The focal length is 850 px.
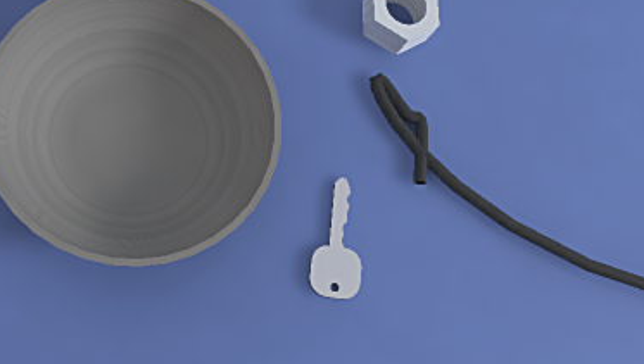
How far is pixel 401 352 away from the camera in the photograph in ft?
1.259

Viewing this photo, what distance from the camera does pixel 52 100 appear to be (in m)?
0.364

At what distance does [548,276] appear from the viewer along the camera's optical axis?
0.414 meters

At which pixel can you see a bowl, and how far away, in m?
(128, 123), 0.373 m

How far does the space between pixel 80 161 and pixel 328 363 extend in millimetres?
140

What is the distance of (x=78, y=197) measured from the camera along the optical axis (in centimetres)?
35.7

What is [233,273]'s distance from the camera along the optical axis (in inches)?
14.66

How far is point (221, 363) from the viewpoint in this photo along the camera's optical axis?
1.182 ft

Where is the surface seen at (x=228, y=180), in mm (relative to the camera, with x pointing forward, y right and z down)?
(368, -41, -1)

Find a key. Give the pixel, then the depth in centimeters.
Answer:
[334, 254], 38.4 centimeters

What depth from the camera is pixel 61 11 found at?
0.354 metres

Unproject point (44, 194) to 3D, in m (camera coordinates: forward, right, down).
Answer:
(0.346, -0.117, 0.005)

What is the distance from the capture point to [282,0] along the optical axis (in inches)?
16.37
